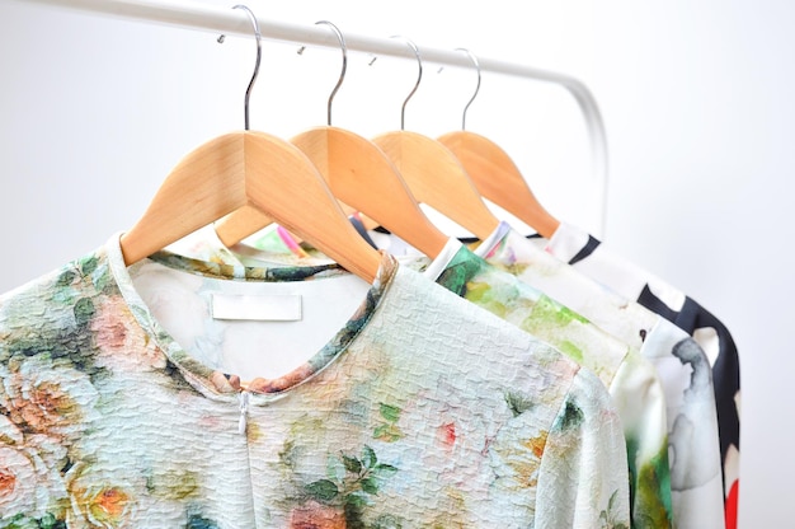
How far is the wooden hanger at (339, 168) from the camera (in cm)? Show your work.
Edge pixels: (218, 226), (448, 240)
Actual size: about 17.7 cm
Apparent size = sqrt((448 - 218)^2 + (240 - 226)^2) = 230 px
Focal length: about 930 px
Distance from the camera = focal length * actual size / apparent size = 930 * 17.7 / 230 = 71.6 cm
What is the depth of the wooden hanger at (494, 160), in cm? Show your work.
Edge pixels: (458, 49), (551, 236)
Actual size: about 20.7 cm
Apparent size = sqrt((551 - 458)^2 + (236 - 49)^2) = 209 px
Distance from the camera = focal length * actual size / apparent size = 930 * 20.7 / 209 = 92.1 cm
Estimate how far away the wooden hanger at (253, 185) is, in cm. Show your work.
Edge pixels: (120, 238), (382, 259)
Actual size: about 17.0 cm
Apparent size = sqrt((382 - 120)^2 + (259 - 238)^2) = 263 px
Distance from the camera = focal length * actual size / apparent size = 930 * 17.0 / 263 = 60.1 cm
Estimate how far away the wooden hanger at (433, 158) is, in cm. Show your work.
Edge pixels: (388, 132), (487, 238)
Actual size: about 13.1 cm
Apparent size = sqrt((487 - 388)^2 + (238 - 132)^2) = 145 px
Distance from the camera = focal length * actual size / apparent size = 930 * 13.1 / 145 = 84.0 cm
